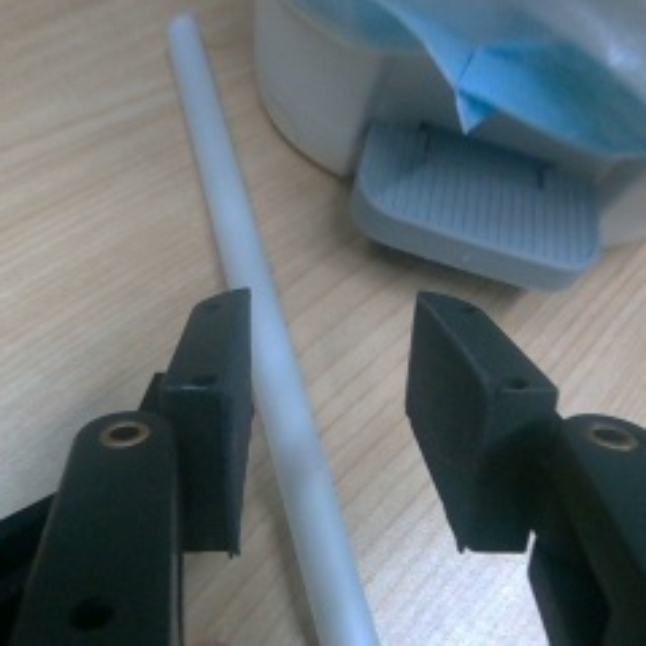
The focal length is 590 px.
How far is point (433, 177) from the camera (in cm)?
15.8
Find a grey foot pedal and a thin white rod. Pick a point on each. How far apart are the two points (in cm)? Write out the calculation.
Grey foot pedal: at (458, 201), depth ≈ 15.5 cm
Thin white rod: at (331, 582), depth ≈ 12.6 cm
Offset across the image ≈ 9.5 cm
Depth offset = 15.5 - 12.6 = 2.9 cm
Straight-line distance = sqrt(offset across the image^2 + depth offset^2) = sqrt(9.5^2 + 2.9^2) = 9.9 cm
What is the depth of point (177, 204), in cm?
18.0
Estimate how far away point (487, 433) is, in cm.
7.7
